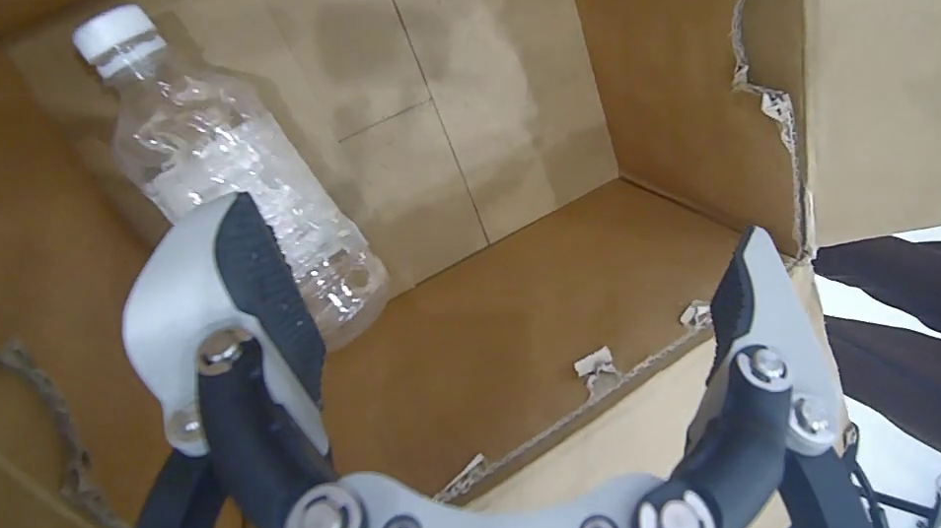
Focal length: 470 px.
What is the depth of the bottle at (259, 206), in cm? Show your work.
True size ~ 19.5 cm
Edges: (84, 23), (370, 322)
Size in pixels = sqrt((370 - 84)**2 + (322 - 23)**2) = 414 px
Distance from the camera = focal length * true size / size in pixels = 470 * 19.5 / 414 = 22.1 cm
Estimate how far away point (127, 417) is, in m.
0.16
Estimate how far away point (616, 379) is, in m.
0.21
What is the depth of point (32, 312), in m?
0.14
